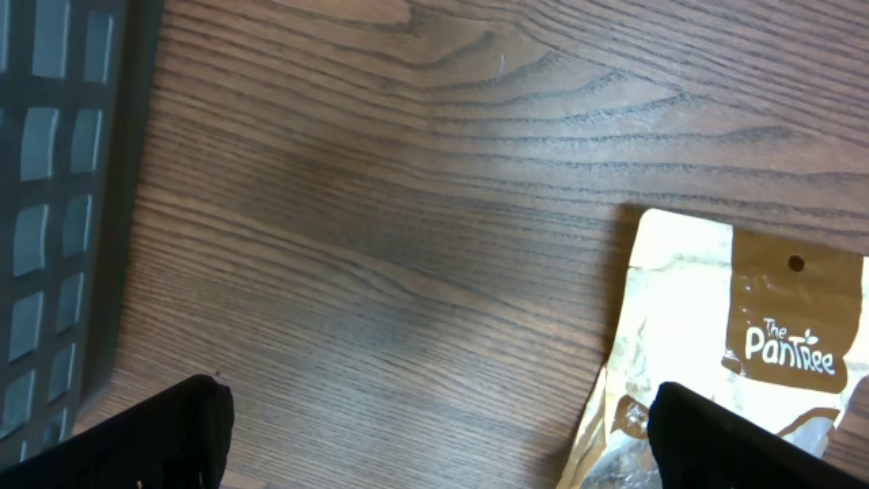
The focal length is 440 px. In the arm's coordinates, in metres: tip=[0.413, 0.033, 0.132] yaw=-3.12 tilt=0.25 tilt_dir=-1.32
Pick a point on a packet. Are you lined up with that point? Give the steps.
Packet: at (743, 328)
Going straight down, the gripper lands at: (450, 253)
Error right in the image ≈ 0.149 m
Error up in the image ≈ -0.033 m
Image right, in the arm's axes = (cos(yaw), sin(yaw)) = (cos(-3.12), sin(-3.12)) = (-1.000, -0.022)
Image up, in the arm's axes = (-sin(yaw), cos(yaw)) = (0.022, -1.000)
Move = error right * image right + error up * image up = 0.149 * (-1.000, -0.022) + (-0.033) * (0.022, -1.000) = (-0.150, 0.030) m
Target = tip + move = (0.413, 0.033) + (-0.150, 0.030) = (0.263, 0.063) m
Length of the move = sqrt((-0.150)^2 + 0.030^2) = 0.153 m
Lined up (within 0.02 m)? 0.153 >= 0.02, so no
